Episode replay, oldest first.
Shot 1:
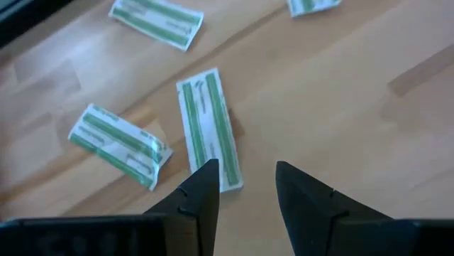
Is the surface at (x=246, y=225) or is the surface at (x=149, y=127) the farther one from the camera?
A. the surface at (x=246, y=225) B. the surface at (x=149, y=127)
B
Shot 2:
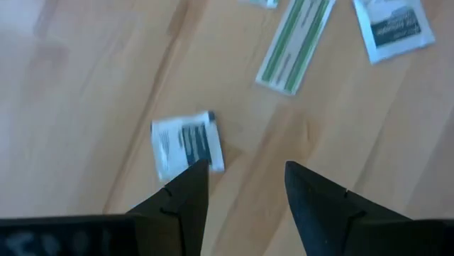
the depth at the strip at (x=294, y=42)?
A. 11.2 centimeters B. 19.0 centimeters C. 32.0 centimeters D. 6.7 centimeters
B
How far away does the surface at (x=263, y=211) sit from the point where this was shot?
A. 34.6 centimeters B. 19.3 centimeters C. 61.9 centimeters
B
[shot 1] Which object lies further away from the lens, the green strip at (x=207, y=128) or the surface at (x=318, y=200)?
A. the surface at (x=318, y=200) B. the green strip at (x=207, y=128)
B
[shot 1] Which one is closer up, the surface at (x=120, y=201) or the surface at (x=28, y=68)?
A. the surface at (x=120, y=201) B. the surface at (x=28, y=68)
A
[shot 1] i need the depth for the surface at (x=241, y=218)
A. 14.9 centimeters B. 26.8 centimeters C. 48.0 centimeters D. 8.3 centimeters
A
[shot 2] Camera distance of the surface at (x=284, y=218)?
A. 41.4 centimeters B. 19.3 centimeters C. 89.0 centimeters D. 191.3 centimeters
B
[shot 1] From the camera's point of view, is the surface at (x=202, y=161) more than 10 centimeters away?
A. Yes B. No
A
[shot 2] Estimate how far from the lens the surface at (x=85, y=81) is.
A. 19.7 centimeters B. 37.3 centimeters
A
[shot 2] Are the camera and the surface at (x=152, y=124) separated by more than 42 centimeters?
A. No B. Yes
A
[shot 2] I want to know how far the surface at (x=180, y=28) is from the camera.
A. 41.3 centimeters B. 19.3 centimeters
B
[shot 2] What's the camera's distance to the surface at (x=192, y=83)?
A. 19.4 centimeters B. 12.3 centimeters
A
